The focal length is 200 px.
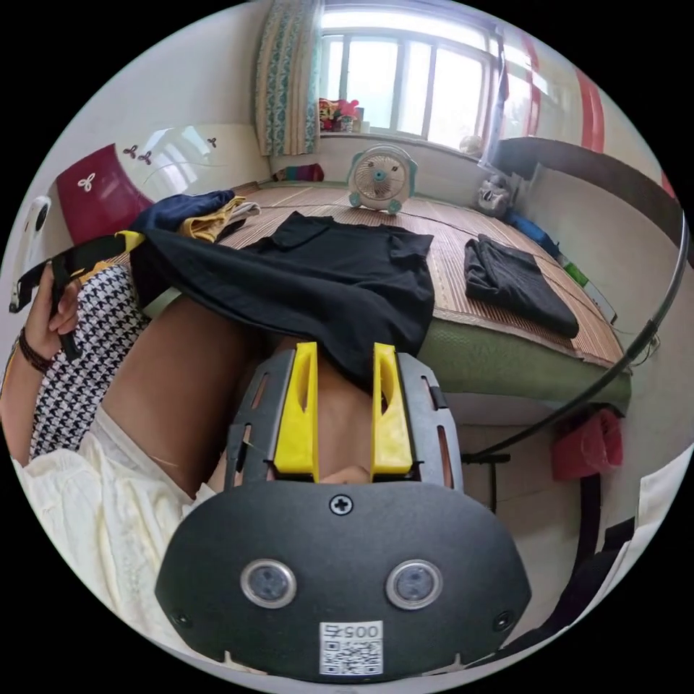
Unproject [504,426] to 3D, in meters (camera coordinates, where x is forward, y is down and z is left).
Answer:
(0.763, 0.363, -0.747)

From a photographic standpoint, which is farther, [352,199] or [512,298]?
[352,199]

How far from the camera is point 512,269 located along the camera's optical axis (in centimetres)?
48.1

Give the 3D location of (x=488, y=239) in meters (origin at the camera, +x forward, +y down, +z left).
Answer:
(0.537, -0.378, -0.476)

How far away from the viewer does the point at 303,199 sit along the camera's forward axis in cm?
98.9

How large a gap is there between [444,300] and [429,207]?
113.1cm

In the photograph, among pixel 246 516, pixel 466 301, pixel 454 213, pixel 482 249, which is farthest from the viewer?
pixel 454 213

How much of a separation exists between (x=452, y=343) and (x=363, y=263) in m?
0.28

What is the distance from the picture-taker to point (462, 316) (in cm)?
38.4

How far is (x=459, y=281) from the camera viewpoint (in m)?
0.47

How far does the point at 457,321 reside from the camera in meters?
0.38

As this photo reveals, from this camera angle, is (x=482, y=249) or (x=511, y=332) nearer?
(x=511, y=332)

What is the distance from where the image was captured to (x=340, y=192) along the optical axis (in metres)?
1.16

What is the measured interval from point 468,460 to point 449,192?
83.92 inches

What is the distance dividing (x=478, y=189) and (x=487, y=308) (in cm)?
190.8

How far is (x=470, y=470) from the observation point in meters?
0.66

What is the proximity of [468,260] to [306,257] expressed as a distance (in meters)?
0.46

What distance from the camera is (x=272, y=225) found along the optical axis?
0.66 meters

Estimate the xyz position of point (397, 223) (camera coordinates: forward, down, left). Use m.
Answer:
(0.739, -0.532, -0.203)

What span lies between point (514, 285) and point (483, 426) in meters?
0.67

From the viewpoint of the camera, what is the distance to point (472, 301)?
0.42 meters

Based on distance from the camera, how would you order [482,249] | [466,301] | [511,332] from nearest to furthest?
[511,332] < [466,301] < [482,249]

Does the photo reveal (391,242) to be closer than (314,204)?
Yes
